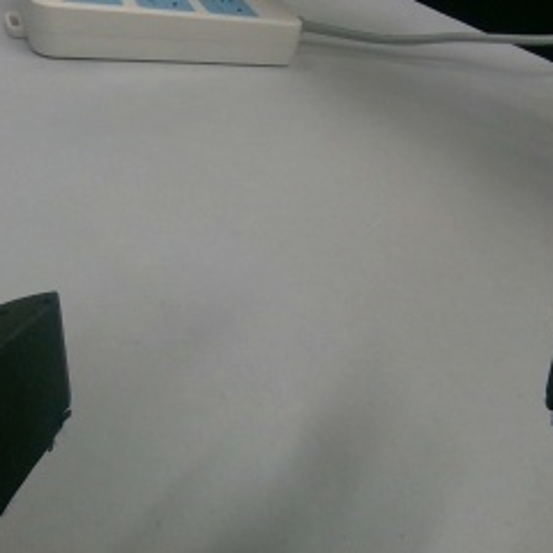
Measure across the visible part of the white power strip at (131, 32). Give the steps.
Physical size ≈ 17.1 cm
Edge pixels: (10, 32), (298, 32)
Size in pixels = 298 - 10 = 288 px
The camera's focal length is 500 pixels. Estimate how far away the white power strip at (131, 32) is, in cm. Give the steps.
Distance from the camera = focal length × physical size / size in pixels = 500 × 17.1 / 288 = 29.7 cm
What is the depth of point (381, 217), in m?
0.246
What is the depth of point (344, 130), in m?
0.296
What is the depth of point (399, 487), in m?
0.152
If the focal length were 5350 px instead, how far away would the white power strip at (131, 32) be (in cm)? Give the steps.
Distance from the camera = focal length × physical size / size in pixels = 5350 × 17.1 / 288 = 317.7 cm
